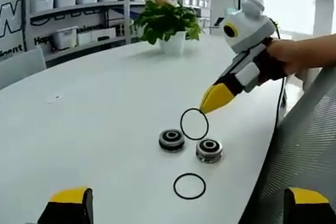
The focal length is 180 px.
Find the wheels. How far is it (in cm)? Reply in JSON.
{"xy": [171, 141], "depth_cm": 28.4}
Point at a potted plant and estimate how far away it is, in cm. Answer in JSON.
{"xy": [166, 21], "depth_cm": 82.4}
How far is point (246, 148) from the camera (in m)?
0.301
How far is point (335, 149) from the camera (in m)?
0.172
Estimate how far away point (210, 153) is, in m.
0.262
